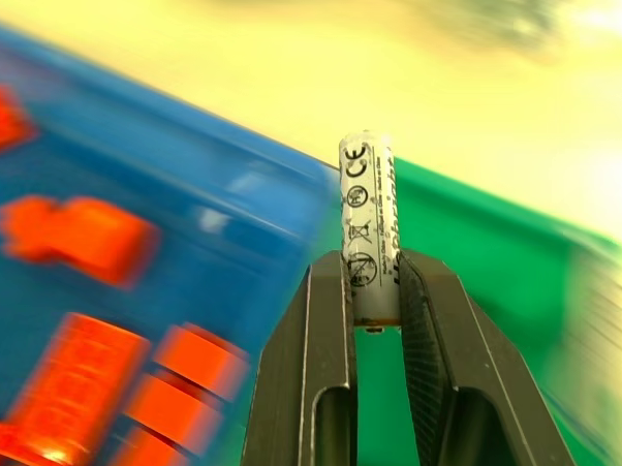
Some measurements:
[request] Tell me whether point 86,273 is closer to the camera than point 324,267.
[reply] No
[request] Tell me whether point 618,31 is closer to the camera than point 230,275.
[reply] No
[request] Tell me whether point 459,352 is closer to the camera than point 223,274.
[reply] Yes
